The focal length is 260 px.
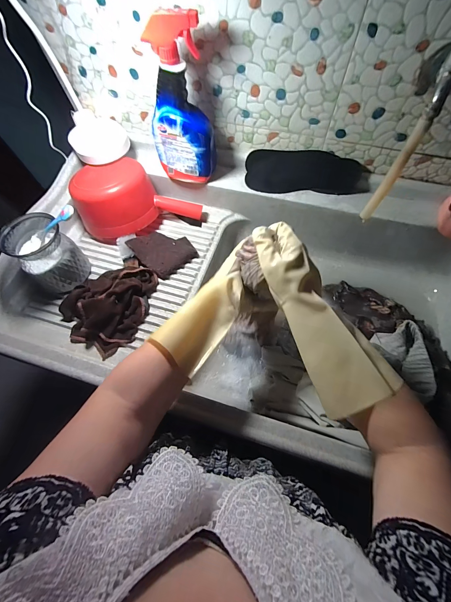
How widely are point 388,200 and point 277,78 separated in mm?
326

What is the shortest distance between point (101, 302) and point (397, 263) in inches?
26.44

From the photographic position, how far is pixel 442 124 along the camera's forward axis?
44.5 cm

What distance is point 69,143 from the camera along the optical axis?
599mm

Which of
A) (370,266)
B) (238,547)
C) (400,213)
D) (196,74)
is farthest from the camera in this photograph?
(370,266)

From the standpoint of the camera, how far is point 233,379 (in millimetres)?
573

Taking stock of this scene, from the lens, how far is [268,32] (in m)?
0.410

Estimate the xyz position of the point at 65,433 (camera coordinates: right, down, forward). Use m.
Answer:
(-0.155, 0.128, 0.259)

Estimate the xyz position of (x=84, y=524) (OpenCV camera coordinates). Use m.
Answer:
(-0.097, 0.154, 0.183)

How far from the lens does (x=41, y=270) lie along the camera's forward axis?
49.0 cm

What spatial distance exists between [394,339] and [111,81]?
79.6 cm

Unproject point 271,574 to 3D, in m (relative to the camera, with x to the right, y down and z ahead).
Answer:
(0.033, 0.196, 0.190)

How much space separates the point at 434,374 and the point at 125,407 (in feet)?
1.699

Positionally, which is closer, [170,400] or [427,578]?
[427,578]

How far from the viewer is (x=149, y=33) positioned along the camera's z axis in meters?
0.405

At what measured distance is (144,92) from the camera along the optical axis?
0.559 meters

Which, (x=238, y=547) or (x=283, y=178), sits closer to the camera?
(x=238, y=547)

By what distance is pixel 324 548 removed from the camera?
0.208 meters

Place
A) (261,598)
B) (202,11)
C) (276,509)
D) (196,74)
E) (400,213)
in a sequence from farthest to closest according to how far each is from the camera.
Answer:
(400,213), (196,74), (202,11), (276,509), (261,598)

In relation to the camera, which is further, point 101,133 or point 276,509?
point 101,133

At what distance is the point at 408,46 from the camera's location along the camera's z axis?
0.376 metres

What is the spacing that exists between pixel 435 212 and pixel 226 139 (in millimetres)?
466

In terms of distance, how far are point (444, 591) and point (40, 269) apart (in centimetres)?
62.6
